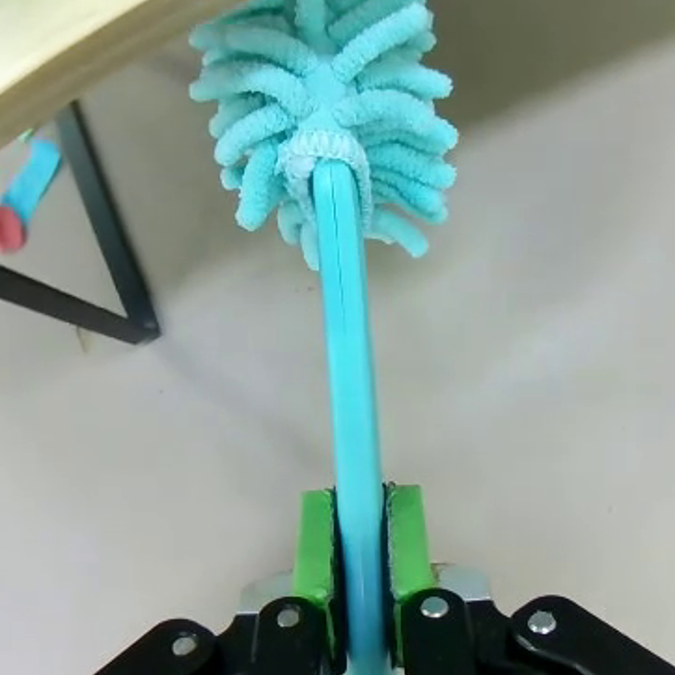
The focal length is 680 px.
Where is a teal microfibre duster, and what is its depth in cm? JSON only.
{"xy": [314, 71], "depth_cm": 14.8}
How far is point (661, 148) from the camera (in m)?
0.244
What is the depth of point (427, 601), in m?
0.106
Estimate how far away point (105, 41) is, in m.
0.113
